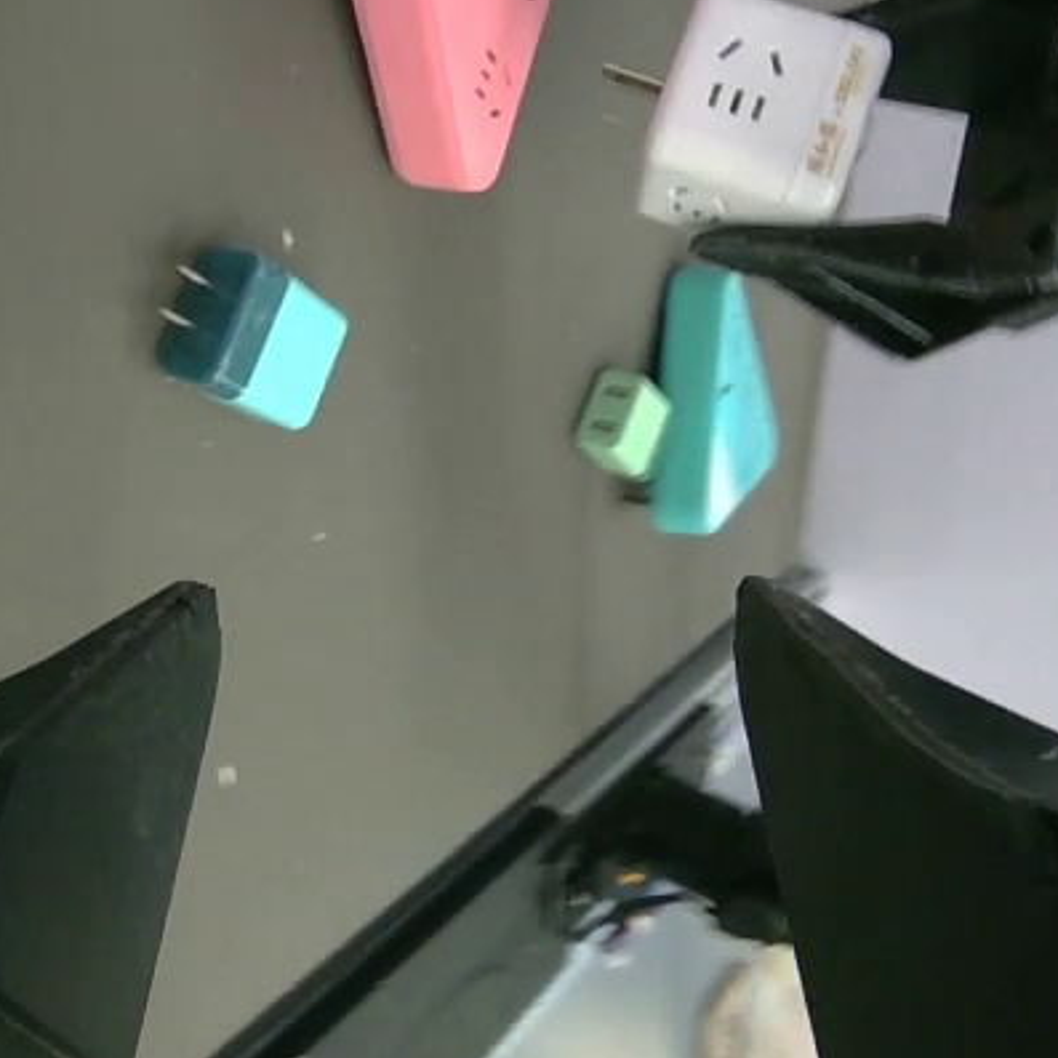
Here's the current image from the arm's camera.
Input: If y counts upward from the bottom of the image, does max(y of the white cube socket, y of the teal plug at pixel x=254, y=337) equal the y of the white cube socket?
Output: Yes.
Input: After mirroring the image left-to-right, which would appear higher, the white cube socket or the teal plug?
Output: The white cube socket.
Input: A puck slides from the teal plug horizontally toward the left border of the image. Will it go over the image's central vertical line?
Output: No.
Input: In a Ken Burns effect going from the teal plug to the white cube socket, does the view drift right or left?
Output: Right.
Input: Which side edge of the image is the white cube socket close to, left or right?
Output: Right.
